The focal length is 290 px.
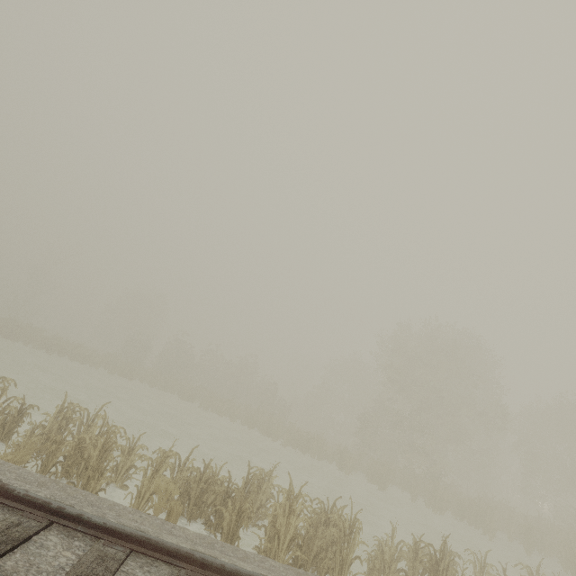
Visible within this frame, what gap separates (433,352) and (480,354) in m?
7.02

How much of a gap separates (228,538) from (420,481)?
63.0ft

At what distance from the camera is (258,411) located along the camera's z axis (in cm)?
2803

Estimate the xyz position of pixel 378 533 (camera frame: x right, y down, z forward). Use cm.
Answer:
(384, 1041, 1223)

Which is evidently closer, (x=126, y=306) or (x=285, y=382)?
(x=126, y=306)

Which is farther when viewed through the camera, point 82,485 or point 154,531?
point 82,485

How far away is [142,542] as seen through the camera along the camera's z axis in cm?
423

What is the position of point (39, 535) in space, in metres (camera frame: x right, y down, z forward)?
(-3.37, 3.34, 3.90)

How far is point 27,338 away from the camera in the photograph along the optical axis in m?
27.3

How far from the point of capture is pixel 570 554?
46.7 ft

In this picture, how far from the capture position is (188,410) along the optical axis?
2694 centimetres

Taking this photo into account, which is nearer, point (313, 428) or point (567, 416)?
point (567, 416)

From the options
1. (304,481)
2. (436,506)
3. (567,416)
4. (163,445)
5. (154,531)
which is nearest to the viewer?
(154,531)

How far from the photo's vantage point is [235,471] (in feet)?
45.7

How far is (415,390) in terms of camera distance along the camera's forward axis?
936 inches

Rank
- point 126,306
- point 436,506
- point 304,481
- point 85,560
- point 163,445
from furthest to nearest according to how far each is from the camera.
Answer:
point 126,306 > point 436,506 > point 304,481 > point 163,445 > point 85,560

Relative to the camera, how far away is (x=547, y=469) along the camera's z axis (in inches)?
1077

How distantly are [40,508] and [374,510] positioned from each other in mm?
16156

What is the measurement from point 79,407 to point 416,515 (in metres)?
19.0

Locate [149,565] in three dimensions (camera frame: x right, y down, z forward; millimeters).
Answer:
(-1943, 3905, 4051)

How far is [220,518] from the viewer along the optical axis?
23.2ft

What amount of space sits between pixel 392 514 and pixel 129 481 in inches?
551
